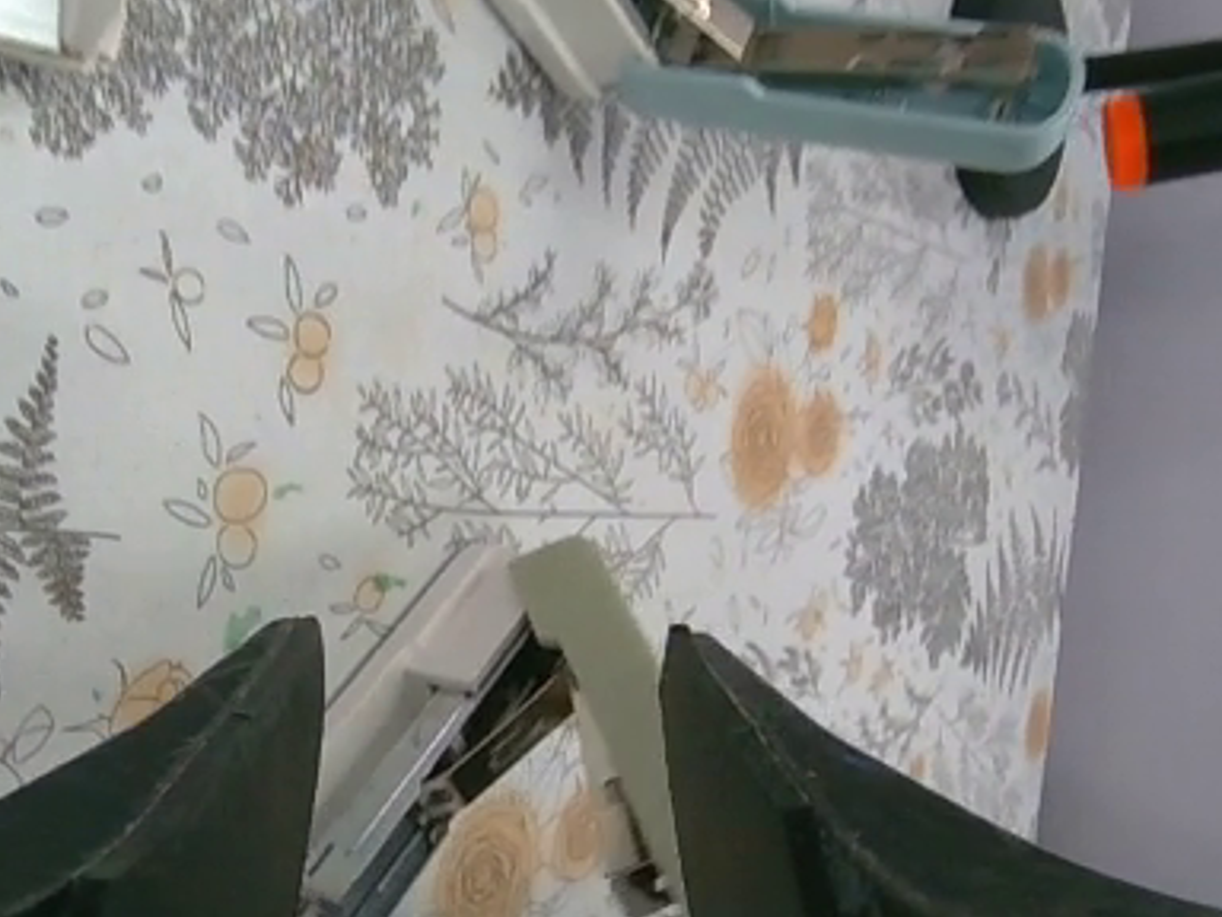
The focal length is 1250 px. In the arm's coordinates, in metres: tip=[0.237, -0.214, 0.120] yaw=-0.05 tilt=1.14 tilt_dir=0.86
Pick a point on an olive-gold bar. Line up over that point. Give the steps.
Olive-gold bar: at (577, 670)
Where the gripper would land: (14, 583)
Gap right in the picture: about 0.093 m
Gap up in the picture: about -0.023 m
Picture right, in the arm's axes = (cos(yaw), sin(yaw)) = (cos(-0.05), sin(-0.05)) = (0.999, -0.050)
Picture up, in the arm's axes = (-sin(yaw), cos(yaw)) = (0.050, 0.999)
Move = gap right * picture right + gap up * picture up = 0.093 * (0.999, -0.050) + (-0.023) * (0.050, 0.999) = (0.092, -0.028) m
Goal = tip + move = (0.237, -0.214) + (0.092, -0.028) = (0.329, -0.242) m
Length of the move = sqrt(0.092^2 + (-0.028)^2) = 0.096 m
Lined up before the move (within 0.02 m)? 0.096 >= 0.02, so no
